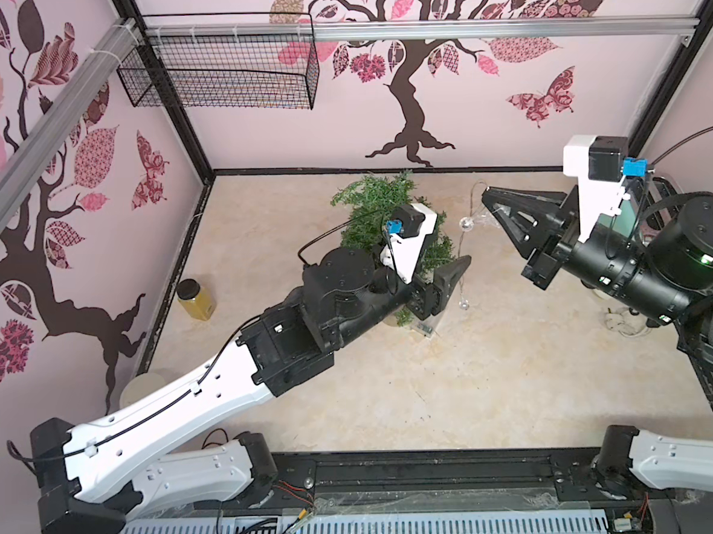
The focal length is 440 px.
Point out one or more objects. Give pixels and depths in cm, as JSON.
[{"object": "black wire basket", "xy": [219, 61], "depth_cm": 97.1}]
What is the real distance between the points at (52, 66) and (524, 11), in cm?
89.7
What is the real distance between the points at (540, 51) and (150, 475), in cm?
105.9
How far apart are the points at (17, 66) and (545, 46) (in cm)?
99.7
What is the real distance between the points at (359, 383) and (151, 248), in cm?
56.9
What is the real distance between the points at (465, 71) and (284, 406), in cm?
84.1
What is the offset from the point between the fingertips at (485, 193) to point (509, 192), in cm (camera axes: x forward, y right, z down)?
-1.6, 2.1, -0.1
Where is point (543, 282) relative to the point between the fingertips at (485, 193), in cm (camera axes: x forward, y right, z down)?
-4.8, 4.5, 8.6
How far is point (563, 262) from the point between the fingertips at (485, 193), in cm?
11.1
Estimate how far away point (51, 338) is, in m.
0.71
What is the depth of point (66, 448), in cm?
40.0
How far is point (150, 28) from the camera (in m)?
0.94
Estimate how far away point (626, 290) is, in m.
0.40
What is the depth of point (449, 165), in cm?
125.3
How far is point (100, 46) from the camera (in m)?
0.83
